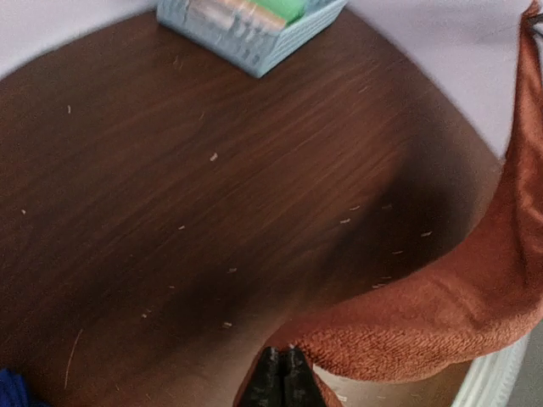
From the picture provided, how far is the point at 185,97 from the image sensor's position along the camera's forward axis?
26.7 centimetres

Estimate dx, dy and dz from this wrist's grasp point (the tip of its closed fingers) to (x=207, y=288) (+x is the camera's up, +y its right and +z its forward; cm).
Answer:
(-0.7, -5.7, 12.2)

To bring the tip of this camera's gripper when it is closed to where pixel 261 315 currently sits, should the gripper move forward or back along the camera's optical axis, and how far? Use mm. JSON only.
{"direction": "forward", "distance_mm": 129}

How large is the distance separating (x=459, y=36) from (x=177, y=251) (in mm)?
665

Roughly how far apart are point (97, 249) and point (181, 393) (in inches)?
5.10

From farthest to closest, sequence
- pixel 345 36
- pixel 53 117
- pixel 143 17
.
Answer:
pixel 345 36 → pixel 143 17 → pixel 53 117

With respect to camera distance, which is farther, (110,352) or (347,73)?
(347,73)

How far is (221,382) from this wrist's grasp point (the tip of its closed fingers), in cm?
13.5

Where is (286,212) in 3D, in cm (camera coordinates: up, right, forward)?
(0.0, 0.7, 26.0)

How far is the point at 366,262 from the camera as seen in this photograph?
0.270 metres

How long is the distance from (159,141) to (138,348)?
179 mm

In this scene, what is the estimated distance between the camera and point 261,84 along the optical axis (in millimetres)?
305

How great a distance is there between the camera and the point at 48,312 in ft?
0.537

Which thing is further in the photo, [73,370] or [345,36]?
[345,36]

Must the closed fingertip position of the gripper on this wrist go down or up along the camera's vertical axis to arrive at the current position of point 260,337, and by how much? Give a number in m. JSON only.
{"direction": "down", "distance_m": 0.049}

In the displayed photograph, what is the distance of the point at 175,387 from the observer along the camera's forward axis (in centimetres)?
18.0

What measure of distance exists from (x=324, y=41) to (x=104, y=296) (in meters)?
0.428

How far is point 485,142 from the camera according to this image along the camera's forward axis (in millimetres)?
461

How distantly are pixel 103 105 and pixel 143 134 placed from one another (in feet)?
0.194

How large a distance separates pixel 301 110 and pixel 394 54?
0.947ft

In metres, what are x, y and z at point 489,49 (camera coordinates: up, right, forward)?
(0.340, 0.443, 0.417)

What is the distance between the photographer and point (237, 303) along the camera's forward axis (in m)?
0.218

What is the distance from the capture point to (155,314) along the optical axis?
0.195m

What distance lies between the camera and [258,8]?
26.9 cm

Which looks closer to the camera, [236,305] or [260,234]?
[236,305]

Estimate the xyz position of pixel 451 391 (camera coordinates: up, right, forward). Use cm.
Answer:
(-21.5, 20.8, 25.3)

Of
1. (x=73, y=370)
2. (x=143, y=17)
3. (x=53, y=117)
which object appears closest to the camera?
(x=73, y=370)
